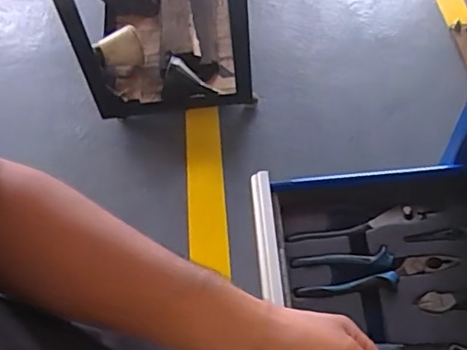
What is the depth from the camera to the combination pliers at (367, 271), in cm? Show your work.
Edge pixels: (298, 287), (446, 267)
Actual span parallel to the image plane ≈ 17.8 cm
Apparent span = √((446 − 298)² + (287 − 267)²) = 149 px
Focal length ≈ 550 px
Depth = focal length × actual span / apparent span = 550 × 17.8 / 149 = 65.7 cm
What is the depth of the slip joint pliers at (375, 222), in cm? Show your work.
Edge pixels: (287, 237), (437, 211)
Actual span parallel to the image plane ≈ 19.0 cm
Apparent span = √((437 − 287)² + (237 − 211)²) = 152 px
Depth = focal length × actual span / apparent span = 550 × 19.0 / 152 = 68.8 cm
